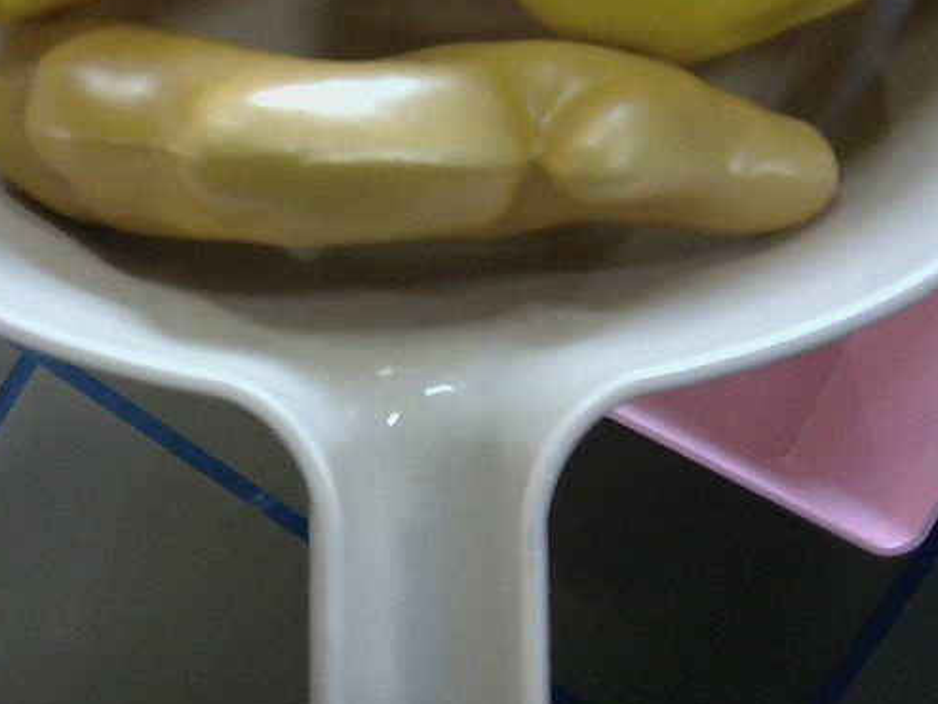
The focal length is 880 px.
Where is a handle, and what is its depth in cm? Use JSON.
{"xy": [430, 499], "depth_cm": 11.7}
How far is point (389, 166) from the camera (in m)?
0.12
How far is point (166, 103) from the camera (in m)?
0.12
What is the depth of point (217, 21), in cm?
16.1
